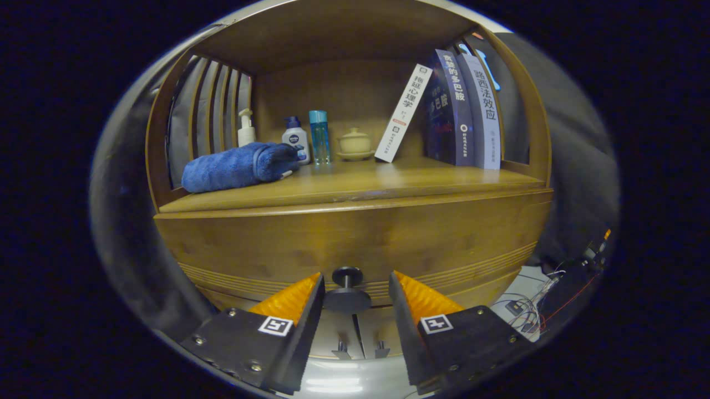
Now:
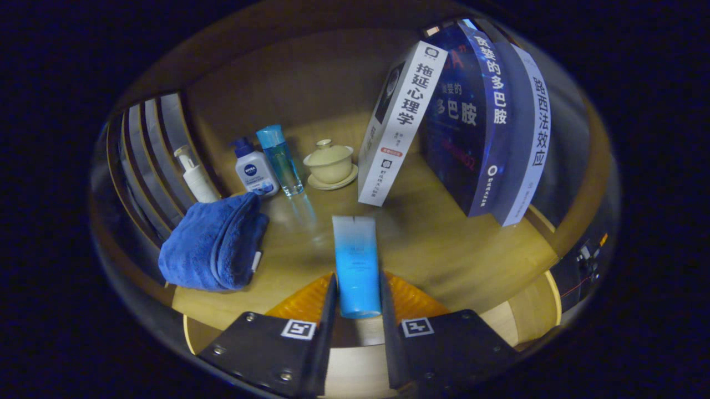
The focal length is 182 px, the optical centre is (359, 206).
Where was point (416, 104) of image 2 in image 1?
[414, 96]
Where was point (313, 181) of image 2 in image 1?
[340, 151]
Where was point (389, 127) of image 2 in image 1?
[398, 108]
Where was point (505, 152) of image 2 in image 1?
[470, 118]
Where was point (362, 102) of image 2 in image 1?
[383, 111]
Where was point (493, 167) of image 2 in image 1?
[464, 126]
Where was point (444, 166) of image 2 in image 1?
[437, 146]
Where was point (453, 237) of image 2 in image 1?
[443, 168]
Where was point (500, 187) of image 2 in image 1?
[474, 141]
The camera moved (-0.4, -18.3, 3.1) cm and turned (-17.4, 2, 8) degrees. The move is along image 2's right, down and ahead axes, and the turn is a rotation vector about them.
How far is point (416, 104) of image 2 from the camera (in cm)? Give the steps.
Same point in image 1: (414, 96)
Lens distortion: too large to triangulate
Depth by eye ≈ 14.8 cm
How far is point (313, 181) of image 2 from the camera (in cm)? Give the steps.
Same point in image 1: (340, 151)
Lens distortion: too large to triangulate
Depth by eye ≈ 29.4 cm
